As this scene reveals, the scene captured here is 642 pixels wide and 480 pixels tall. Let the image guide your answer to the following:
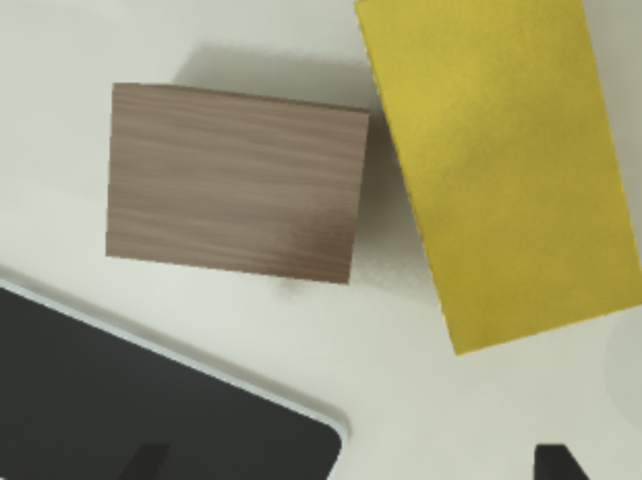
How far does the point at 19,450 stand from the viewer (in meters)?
0.250

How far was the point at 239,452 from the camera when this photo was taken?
0.245m

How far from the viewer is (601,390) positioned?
239 millimetres

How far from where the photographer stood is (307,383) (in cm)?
24.6

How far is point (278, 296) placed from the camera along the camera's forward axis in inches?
9.45

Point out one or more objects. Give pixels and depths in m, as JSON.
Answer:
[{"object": "block", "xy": [504, 145], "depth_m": 0.179}, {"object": "phone", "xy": [104, 396], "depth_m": 0.244}]
